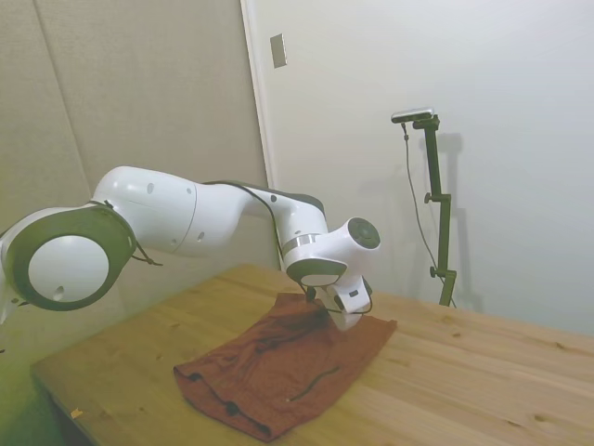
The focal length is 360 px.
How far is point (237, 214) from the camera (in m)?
0.531
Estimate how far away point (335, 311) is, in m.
0.792
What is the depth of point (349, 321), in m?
0.756
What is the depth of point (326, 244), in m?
0.641
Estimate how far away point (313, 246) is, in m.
0.642
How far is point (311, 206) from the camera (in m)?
0.700
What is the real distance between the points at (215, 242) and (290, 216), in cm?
21.2
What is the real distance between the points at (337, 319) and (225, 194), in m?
0.408
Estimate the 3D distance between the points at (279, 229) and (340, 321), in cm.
25.0
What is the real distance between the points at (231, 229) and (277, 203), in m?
0.164
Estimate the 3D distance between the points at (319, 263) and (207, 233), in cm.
22.3
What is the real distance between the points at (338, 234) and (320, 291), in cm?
22.6
